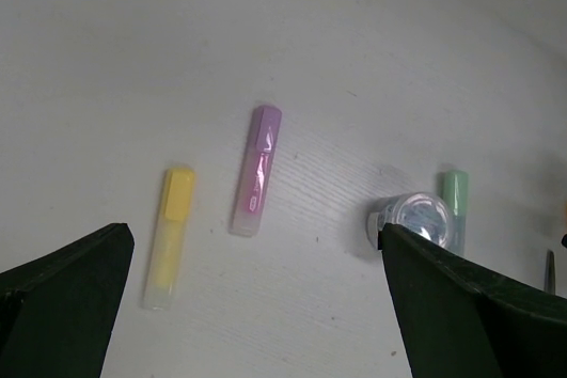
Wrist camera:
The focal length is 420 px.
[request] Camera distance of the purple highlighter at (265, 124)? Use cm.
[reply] I'd estimate 37.3 cm.
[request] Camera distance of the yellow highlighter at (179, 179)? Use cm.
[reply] I'd estimate 34.9 cm.
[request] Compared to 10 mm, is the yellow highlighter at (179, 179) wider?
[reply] yep
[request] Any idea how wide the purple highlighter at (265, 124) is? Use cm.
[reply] I'd put it at 2.4 cm.
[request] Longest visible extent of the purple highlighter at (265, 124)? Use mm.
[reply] About 117 mm, I think.
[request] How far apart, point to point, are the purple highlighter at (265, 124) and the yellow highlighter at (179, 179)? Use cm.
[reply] About 9.0 cm.
